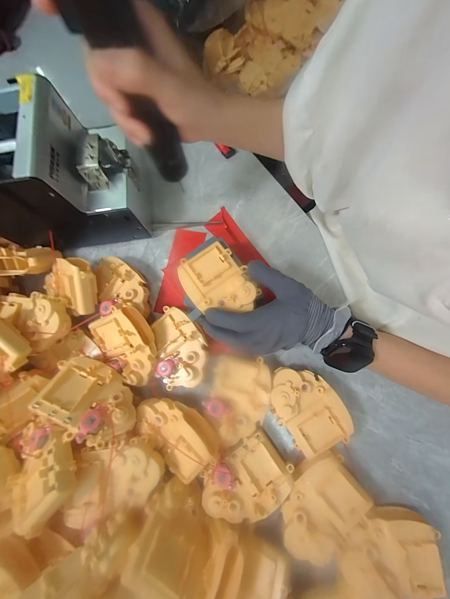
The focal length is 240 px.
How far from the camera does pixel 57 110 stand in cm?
26.4

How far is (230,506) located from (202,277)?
0.250 meters

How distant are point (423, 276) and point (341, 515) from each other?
9.98 inches

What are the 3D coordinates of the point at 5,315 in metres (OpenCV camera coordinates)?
(-0.267, 0.020, 0.289)

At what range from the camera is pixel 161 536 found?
22.7cm

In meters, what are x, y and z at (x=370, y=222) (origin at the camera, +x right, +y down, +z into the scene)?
(0.146, -0.077, 0.239)

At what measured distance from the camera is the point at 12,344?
24.4 centimetres

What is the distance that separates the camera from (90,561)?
0.654 feet

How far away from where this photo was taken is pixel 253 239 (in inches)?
13.70

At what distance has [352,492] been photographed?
0.250 metres

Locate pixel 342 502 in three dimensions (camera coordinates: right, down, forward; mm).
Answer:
(123, 213, 250)

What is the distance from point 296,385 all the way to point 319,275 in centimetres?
15.3

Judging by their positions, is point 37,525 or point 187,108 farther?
point 37,525

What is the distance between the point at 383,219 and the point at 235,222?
7.56 inches

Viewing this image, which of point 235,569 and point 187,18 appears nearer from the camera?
point 235,569

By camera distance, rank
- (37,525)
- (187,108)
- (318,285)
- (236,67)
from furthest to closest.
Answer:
(236,67) → (318,285) → (37,525) → (187,108)

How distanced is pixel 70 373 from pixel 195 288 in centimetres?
16.8

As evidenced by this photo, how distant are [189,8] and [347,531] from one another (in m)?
0.979

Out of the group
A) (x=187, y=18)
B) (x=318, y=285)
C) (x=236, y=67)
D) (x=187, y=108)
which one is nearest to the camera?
(x=187, y=108)

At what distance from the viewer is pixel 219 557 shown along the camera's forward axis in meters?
0.226

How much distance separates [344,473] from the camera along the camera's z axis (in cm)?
25.7

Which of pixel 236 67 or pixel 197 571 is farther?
pixel 236 67

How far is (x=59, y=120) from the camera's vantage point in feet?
0.879
